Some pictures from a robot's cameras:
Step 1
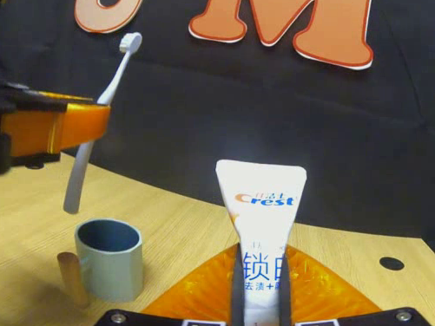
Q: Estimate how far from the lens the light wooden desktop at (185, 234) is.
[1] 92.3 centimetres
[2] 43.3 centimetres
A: 2
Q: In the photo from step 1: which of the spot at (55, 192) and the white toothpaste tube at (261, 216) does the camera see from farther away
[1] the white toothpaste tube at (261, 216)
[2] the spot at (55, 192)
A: 2
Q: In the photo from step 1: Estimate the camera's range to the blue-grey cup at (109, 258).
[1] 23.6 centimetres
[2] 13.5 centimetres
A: 1
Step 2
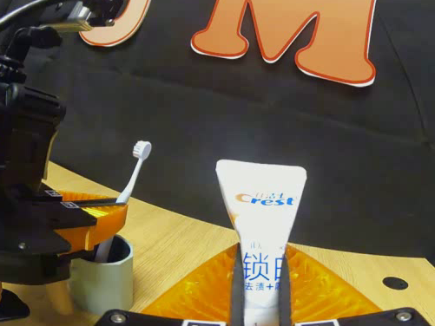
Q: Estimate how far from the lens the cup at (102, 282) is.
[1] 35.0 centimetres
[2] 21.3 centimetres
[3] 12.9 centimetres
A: 2
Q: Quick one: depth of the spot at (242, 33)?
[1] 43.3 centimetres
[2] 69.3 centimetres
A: 1
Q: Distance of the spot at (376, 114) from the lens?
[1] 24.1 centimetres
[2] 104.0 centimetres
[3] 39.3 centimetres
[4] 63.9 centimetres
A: 3
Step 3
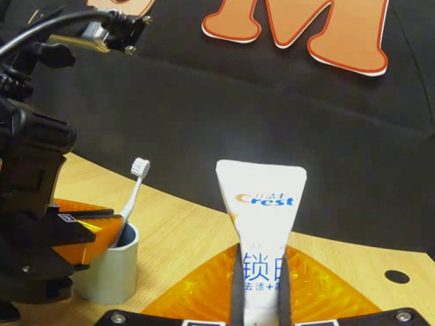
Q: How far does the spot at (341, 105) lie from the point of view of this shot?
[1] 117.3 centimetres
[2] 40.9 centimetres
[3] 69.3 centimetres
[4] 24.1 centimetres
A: 2
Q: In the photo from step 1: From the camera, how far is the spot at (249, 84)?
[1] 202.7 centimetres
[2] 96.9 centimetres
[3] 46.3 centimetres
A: 3
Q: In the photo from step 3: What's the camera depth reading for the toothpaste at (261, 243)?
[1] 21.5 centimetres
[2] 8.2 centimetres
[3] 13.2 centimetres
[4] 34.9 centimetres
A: 3
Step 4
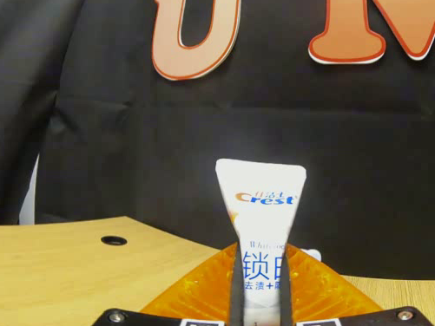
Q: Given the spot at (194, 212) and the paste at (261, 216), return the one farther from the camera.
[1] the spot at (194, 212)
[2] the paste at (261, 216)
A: 1
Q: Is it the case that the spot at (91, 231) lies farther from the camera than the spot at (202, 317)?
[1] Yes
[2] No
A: 1
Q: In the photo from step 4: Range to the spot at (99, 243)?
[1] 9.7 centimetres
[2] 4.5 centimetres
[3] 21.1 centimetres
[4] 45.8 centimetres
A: 4
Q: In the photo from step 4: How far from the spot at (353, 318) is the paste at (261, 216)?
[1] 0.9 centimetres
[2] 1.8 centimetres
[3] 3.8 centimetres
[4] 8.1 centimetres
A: 4
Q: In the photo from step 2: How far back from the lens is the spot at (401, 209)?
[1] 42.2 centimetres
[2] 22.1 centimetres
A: 1
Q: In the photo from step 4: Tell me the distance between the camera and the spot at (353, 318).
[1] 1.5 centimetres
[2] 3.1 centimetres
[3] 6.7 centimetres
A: 3
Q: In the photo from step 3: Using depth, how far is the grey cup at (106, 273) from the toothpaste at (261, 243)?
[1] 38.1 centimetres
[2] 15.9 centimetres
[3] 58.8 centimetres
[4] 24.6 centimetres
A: 2
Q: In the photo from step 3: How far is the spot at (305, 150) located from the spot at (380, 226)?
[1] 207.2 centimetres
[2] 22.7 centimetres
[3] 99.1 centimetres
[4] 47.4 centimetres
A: 2
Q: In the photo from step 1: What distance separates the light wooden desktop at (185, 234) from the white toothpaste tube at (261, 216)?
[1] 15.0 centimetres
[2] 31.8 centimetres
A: 2
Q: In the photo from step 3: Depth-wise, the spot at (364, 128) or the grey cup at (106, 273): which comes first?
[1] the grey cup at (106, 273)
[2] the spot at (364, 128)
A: 1
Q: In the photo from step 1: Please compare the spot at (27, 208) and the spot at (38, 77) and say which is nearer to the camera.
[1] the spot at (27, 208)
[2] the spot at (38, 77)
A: 1
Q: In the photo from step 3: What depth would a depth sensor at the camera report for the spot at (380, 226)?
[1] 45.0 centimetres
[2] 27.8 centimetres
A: 1
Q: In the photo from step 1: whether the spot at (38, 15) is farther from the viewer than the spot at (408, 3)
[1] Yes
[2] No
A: 1
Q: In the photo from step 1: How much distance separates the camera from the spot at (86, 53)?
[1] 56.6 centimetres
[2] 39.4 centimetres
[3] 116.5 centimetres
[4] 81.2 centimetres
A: 1
